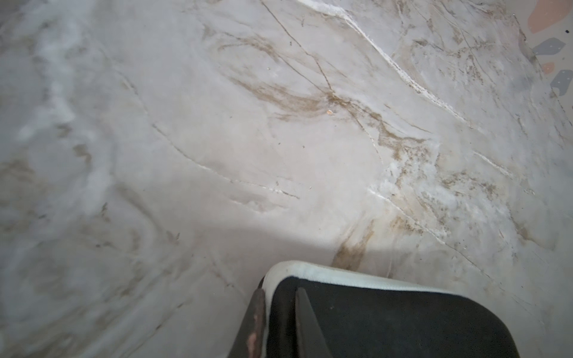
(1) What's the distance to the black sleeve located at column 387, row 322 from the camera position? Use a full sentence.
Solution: The camera is separated from the black sleeve located at column 387, row 322 by 12.7 cm.
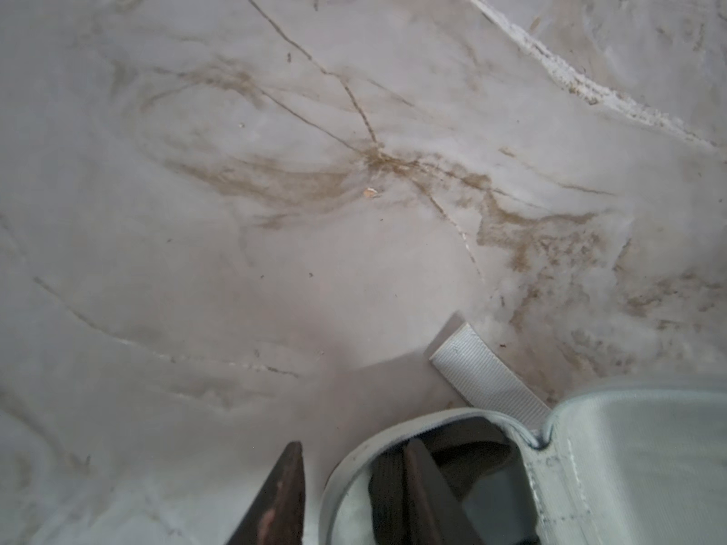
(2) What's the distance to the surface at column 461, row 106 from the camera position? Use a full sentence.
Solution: The camera is separated from the surface at column 461, row 106 by 14.4 cm.
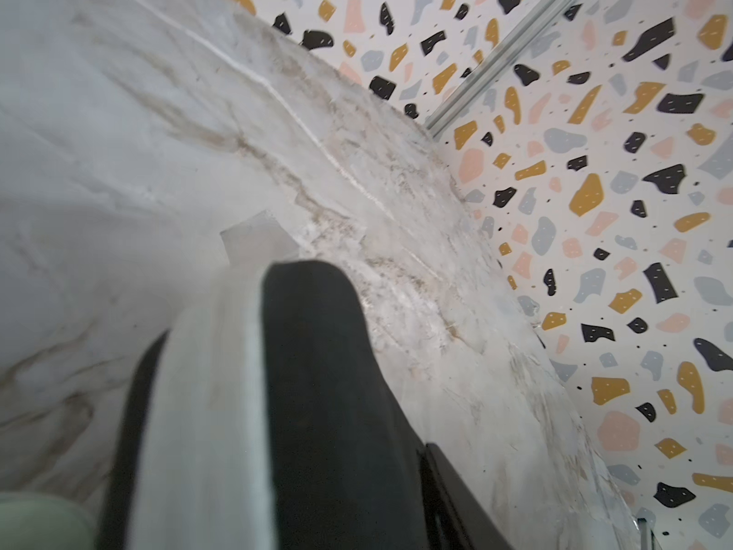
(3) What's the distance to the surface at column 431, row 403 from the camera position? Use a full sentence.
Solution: The camera is separated from the surface at column 431, row 403 by 24.9 cm.
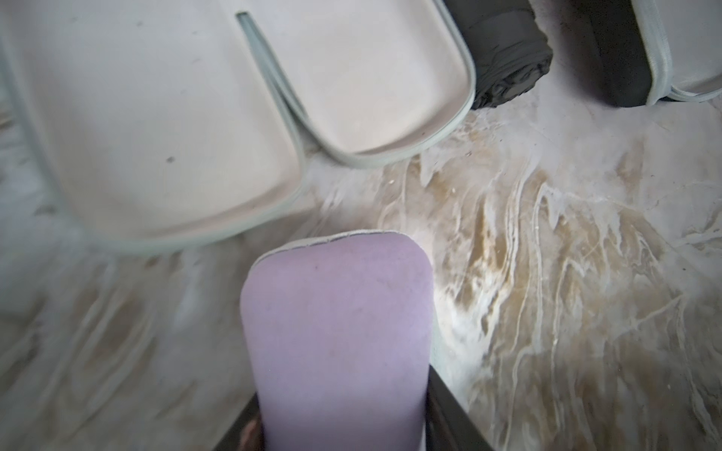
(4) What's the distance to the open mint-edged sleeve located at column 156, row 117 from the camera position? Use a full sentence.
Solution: The camera is separated from the open mint-edged sleeve located at column 156, row 117 by 11.5 cm.
